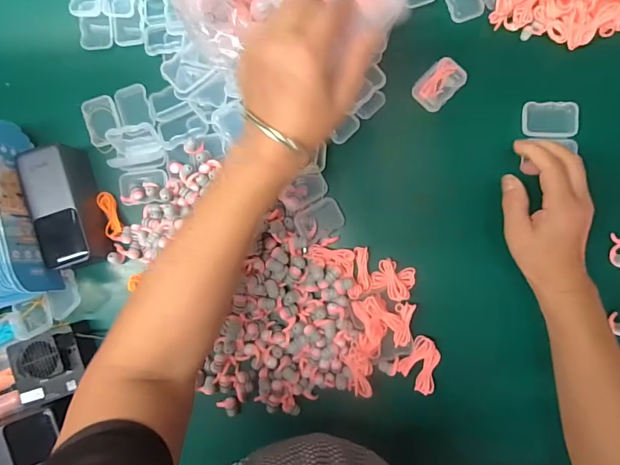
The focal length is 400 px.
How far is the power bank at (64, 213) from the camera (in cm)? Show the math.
Opposite edges: (49, 145), (79, 264)
True span ≈ 13.4 cm
Span in pixels = √((79 − 49)² + (264 − 145)²) = 123 px
Depth = focal length × true span ÷ span in pixels = 400 × 13.4 ÷ 123 = 43.6 cm
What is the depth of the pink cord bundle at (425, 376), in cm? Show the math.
Opposite edges: (427, 337), (395, 373)
True span ≈ 5.1 cm
Span in pixels = √((427 − 395)² + (373 − 337)²) = 48 px
Depth = focal length × true span ÷ span in pixels = 400 × 5.1 ÷ 48 = 42.5 cm
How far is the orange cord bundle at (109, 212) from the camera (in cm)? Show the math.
Opposite edges: (103, 191), (117, 240)
True span ≈ 5.8 cm
Span in pixels = √((117 − 103)² + (240 − 191)²) = 51 px
Depth = focal length × true span ÷ span in pixels = 400 × 5.8 ÷ 51 = 45.5 cm
